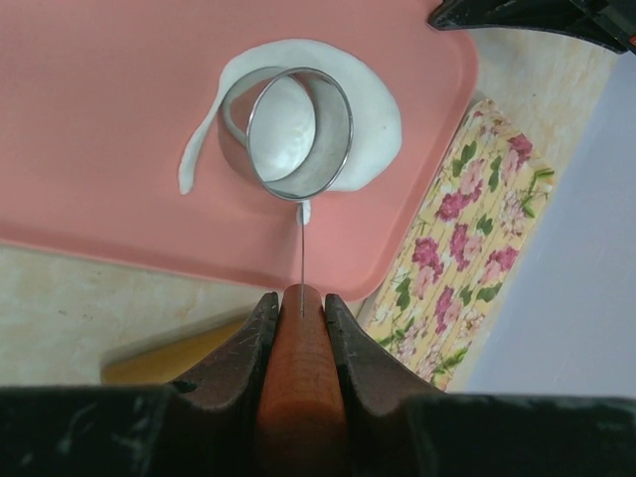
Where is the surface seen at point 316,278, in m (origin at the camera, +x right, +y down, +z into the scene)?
(-0.001, 0.031, 0.328)

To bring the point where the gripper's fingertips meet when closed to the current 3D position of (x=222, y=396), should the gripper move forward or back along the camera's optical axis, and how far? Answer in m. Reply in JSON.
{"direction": "back", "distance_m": 0.083}

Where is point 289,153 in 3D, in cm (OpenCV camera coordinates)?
(-1.7, -5.2, 26.4)

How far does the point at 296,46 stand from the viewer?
242 mm

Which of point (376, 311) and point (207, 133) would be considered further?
point (376, 311)

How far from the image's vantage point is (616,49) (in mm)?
265

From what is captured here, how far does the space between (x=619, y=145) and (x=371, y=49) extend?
0.405m

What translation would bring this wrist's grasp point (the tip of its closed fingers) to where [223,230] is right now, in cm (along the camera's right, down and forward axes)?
(-5.3, -2.7, 11.2)

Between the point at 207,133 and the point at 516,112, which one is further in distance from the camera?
the point at 516,112

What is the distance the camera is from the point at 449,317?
1.572 ft

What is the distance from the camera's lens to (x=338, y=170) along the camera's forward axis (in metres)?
0.256

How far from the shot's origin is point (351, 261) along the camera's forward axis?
345 mm

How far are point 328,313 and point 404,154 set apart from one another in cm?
24.1

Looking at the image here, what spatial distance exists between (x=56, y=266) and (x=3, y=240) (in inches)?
1.05

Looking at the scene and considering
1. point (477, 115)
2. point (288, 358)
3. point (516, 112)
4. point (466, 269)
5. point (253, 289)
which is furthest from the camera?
point (466, 269)

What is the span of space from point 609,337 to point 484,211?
235mm

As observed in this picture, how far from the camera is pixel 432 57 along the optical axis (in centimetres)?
31.4

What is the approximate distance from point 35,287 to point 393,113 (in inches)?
8.71

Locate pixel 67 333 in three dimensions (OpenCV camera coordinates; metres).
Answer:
(-0.134, 0.051, 0.227)

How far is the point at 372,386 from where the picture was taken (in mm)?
72

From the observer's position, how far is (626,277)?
49.5cm

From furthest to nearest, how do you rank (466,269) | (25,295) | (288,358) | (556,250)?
(556,250) → (466,269) → (25,295) → (288,358)

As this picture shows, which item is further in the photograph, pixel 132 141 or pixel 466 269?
pixel 466 269

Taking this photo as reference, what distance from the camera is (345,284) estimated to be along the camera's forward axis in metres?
0.352

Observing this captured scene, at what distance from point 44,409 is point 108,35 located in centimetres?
20.0

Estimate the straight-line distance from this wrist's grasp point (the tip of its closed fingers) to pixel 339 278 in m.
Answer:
0.198

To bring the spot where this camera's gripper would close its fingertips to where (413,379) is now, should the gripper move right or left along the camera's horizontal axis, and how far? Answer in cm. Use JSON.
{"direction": "right", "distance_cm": 2.1}
